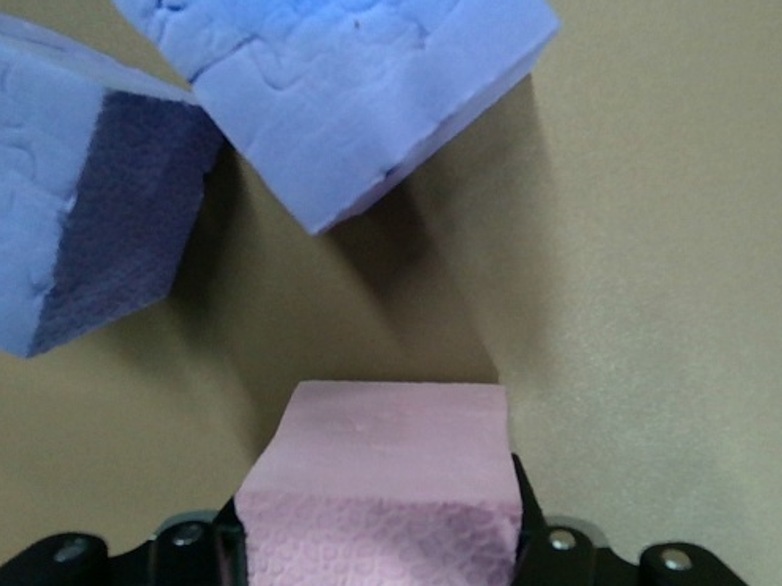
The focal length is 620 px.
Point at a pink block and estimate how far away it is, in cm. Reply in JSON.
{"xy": [379, 506], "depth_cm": 11.5}
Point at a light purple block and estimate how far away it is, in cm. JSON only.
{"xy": [347, 22], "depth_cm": 10.6}
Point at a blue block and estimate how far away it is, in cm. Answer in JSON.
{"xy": [65, 162], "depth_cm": 11.5}
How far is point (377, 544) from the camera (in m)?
0.117
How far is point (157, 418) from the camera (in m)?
0.188
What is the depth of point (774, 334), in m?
0.172
